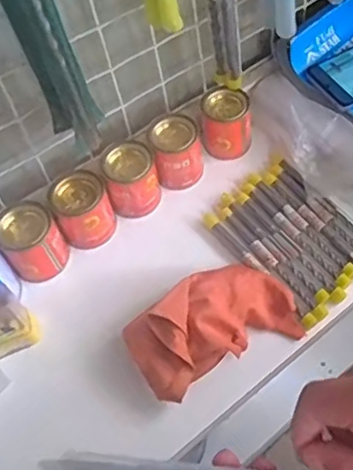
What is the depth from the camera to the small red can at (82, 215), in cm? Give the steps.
Edges: (67, 175), (100, 246)
Real size across the view ≈ 8.0 cm
Size in the image = sqrt((100 - 67)^2 + (246 - 175)^2) = 78 px
Focal length ≈ 580 px
Depth = focal length * real size / size in the image = 580 * 8.0 / 78 = 59.5 cm
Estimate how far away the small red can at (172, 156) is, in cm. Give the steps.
Edges: (167, 115), (187, 189)
Real size across the view ≈ 8.5 cm
Size in the image = sqrt((187 - 167)^2 + (189 - 115)^2) = 77 px
Depth = focal length * real size / size in the image = 580 * 8.5 / 77 = 64.0 cm
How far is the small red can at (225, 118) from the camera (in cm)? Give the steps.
Edges: (225, 87), (225, 160)
Real size across the view ≈ 8.5 cm
Size in the image = 160 - 87 = 73 px
Depth = focal length * real size / size in the image = 580 * 8.5 / 73 = 67.5 cm
